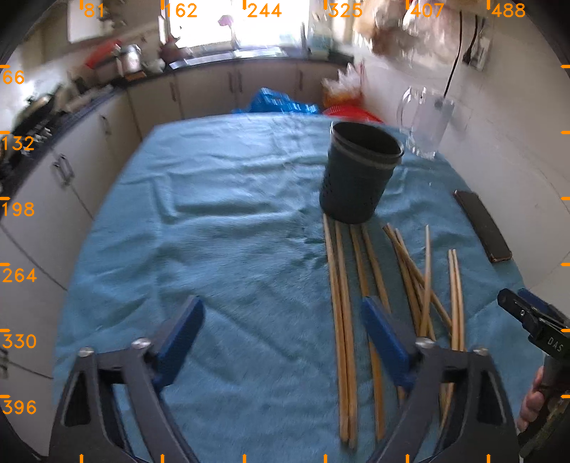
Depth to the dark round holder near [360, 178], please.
204 mm
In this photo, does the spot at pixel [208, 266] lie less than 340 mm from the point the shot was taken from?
Yep
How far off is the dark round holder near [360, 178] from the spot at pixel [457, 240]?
200 mm
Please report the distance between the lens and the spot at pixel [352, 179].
209 mm
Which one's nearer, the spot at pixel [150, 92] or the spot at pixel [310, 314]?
The spot at pixel [310, 314]
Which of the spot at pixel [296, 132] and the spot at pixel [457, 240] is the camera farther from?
The spot at pixel [296, 132]
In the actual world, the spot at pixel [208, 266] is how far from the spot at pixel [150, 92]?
1430 mm
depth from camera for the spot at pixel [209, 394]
137 mm
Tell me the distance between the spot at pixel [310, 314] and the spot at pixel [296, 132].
349 mm
